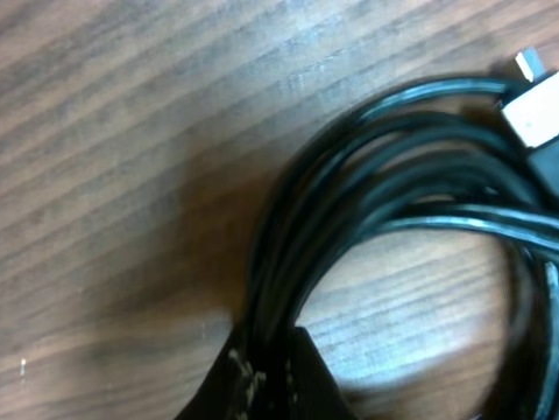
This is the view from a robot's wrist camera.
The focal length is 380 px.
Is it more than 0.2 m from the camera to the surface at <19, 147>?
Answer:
no
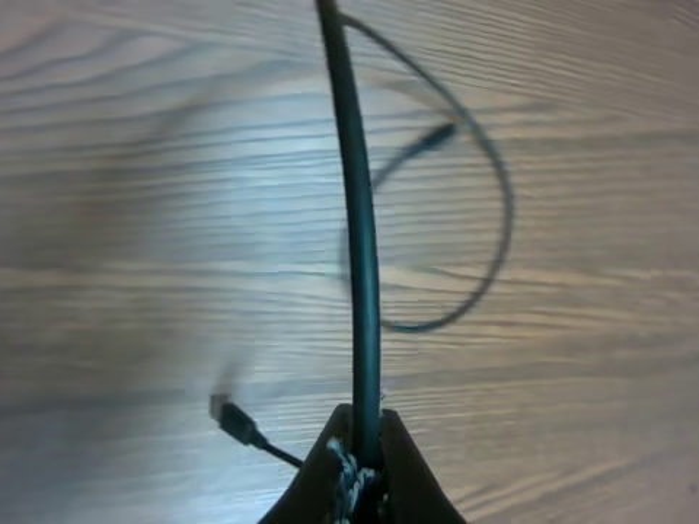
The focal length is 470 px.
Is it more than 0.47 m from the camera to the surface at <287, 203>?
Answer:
no
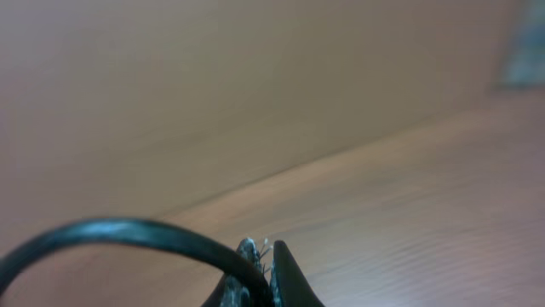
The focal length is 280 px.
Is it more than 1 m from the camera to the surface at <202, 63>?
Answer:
no
